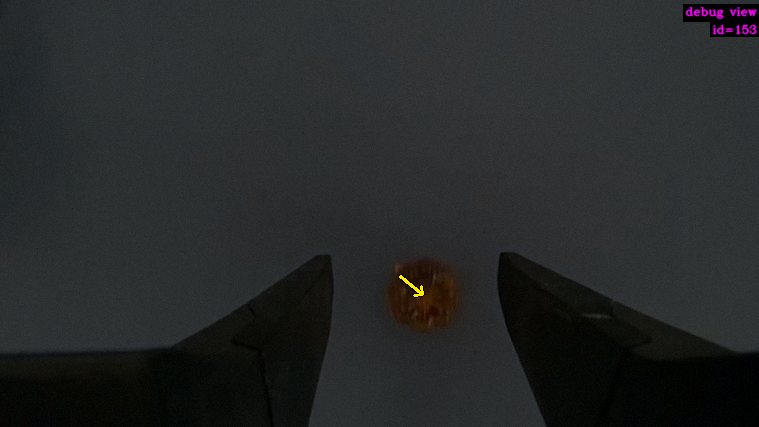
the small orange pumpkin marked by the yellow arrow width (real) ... 2 centimeters
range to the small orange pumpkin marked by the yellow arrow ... 12 centimeters
